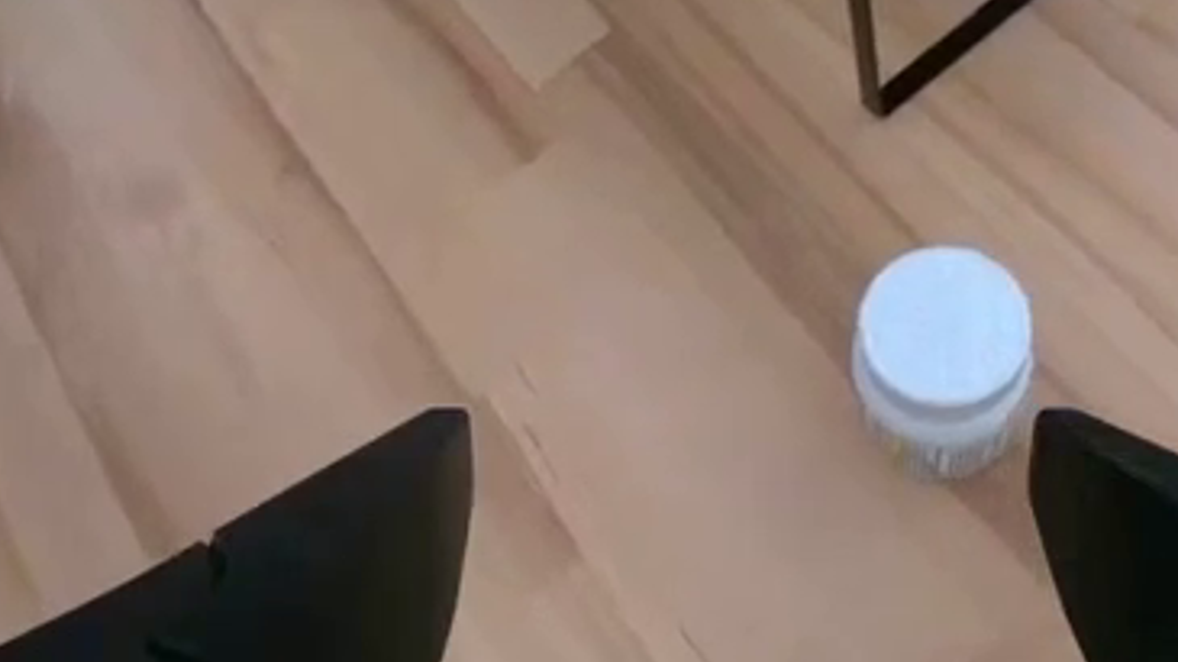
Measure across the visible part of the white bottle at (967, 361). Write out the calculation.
True span ≈ 4.4 cm
Edge pixels: (853, 361), (1031, 361)
Span in pixels = 1031 − 853 = 178 px
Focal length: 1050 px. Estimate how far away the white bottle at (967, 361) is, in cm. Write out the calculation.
Distance from the camera = focal length × true span / span in pixels = 1050 × 4.4 / 178 = 26.0 cm
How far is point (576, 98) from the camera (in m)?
0.43
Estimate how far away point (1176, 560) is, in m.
0.08
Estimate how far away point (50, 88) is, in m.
0.50
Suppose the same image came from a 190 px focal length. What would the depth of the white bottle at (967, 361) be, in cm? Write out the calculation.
Distance from the camera = focal length × true span / span in pixels = 190 × 4.4 / 178 = 4.7 cm
